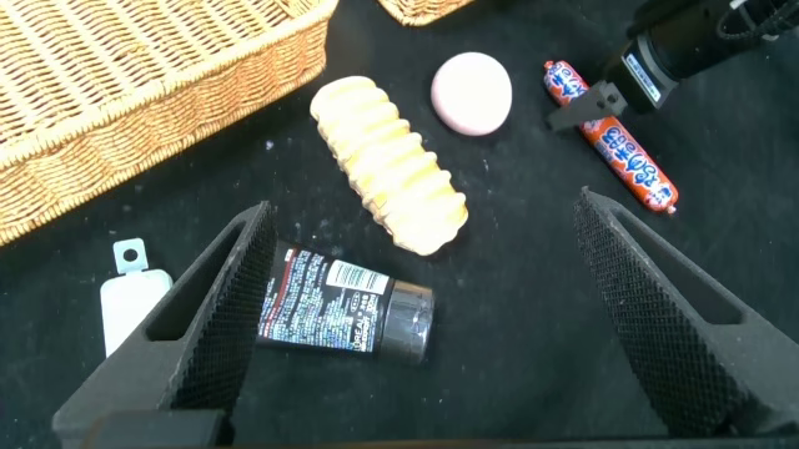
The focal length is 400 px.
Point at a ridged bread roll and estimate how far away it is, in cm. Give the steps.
Pixel: (415, 203)
Endpoints: (326, 84), (446, 241)
Span in the image = sqrt((446 - 326)**2 + (241 - 84)**2) = 198 px
True span ~ 14.4 cm
Depth = focal length * true span / span in the image = 400 * 14.4 / 198 = 29.1 cm
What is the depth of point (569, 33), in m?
0.431
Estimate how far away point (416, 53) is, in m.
0.367
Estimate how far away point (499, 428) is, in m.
0.270
